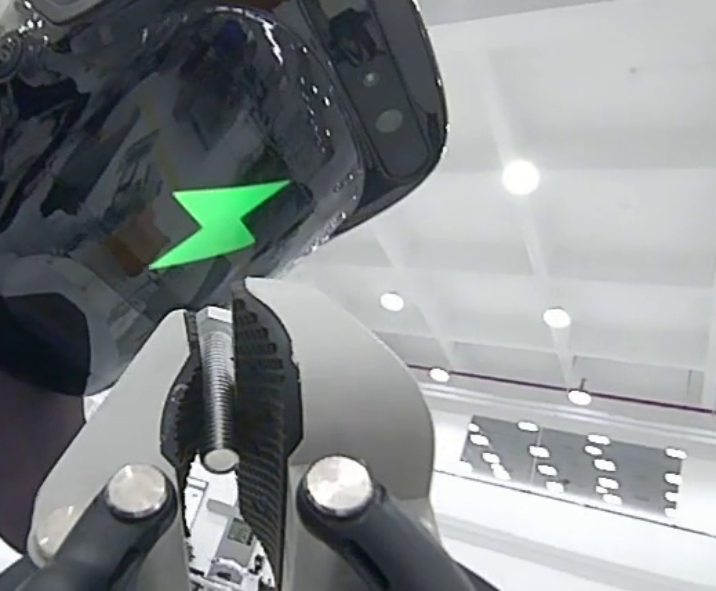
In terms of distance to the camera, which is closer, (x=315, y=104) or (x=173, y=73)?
(x=173, y=73)

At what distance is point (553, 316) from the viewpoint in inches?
273.65

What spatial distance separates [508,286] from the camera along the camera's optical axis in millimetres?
6877

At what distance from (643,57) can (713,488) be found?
4.618 m

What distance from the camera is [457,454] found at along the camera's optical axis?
800.0cm

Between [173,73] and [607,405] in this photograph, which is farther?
[607,405]

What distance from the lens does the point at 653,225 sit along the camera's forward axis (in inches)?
236.17

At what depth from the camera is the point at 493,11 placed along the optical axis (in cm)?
489.0

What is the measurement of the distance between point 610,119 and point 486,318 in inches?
102.63

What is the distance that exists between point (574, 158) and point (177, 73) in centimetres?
584.8

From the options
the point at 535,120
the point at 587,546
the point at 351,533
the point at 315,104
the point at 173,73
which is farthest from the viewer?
the point at 587,546

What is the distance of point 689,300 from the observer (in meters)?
6.410

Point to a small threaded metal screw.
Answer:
[215, 399]

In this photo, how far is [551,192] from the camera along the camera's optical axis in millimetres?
6031

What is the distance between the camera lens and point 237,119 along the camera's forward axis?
25.9 centimetres

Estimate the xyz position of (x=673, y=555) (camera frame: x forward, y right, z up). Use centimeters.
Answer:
(683.4, 313.3, -262.6)

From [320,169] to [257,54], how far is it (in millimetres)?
55

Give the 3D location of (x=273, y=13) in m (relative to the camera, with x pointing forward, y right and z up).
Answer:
(0.246, -0.033, 0.103)
